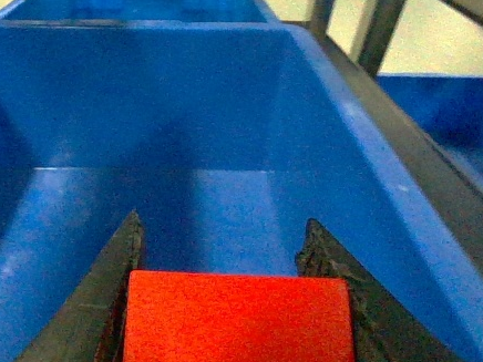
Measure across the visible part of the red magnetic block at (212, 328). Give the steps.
Real size ≈ 3.8 cm
Edge pixels: (125, 328), (350, 328)
Size in the image = 350 − 125 = 225 px
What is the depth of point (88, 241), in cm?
41.8
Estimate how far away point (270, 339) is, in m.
0.065
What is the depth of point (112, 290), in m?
0.071
